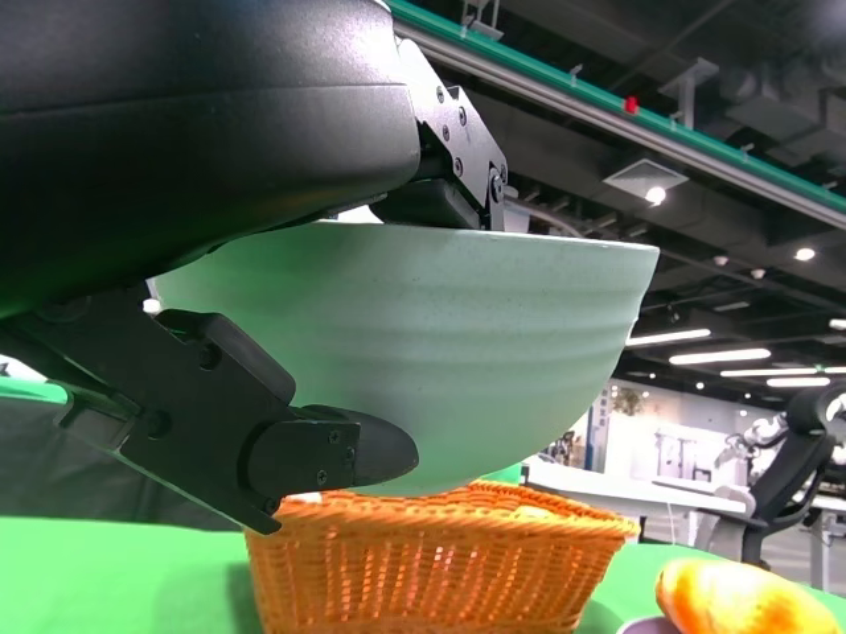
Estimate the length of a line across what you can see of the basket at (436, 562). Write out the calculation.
Physical size ≈ 24.8 cm
Edge pixels: (249, 557), (612, 557)
Size in pixels = 612 - 249 = 363 px
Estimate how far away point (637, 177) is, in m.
4.496
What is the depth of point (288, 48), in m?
0.066
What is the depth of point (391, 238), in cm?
10.4
